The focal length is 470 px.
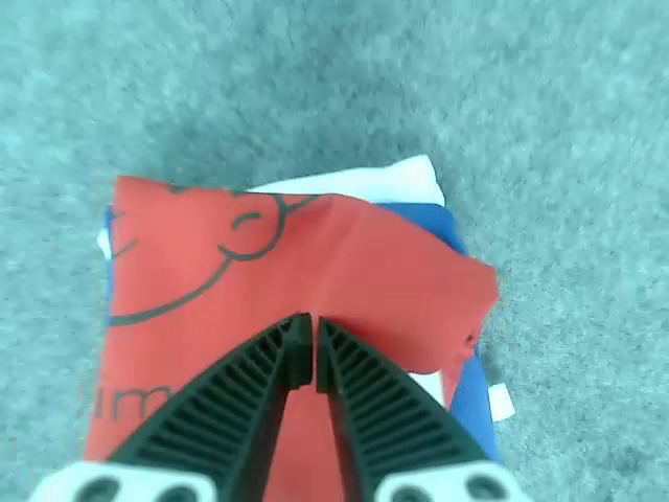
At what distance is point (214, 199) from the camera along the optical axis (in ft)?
0.517

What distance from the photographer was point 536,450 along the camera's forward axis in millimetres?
212

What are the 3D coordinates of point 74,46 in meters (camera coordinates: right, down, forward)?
(-0.126, -0.096, 0.220)

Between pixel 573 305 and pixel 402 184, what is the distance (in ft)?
0.309

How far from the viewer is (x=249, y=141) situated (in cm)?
21.6

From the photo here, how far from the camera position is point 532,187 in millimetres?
211

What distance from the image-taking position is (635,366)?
209mm

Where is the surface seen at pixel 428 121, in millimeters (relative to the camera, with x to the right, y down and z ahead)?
(38, -58, 213)

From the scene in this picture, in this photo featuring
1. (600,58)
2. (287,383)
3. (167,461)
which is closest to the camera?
(167,461)

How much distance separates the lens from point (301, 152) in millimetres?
215

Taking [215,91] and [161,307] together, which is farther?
[215,91]

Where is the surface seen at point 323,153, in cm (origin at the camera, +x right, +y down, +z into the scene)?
(-1.0, -4.5, 21.5)

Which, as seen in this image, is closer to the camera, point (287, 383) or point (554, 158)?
point (287, 383)

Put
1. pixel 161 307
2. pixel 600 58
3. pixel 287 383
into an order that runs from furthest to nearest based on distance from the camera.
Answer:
1. pixel 600 58
2. pixel 161 307
3. pixel 287 383

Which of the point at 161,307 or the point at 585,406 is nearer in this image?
the point at 161,307

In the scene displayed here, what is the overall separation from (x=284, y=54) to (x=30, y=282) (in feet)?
0.522

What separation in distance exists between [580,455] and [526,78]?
0.556ft

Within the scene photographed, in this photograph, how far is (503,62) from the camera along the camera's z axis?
0.692 ft

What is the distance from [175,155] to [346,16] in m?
0.101

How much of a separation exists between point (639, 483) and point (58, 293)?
279 millimetres

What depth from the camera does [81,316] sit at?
0.221m

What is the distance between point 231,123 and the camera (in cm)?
21.7
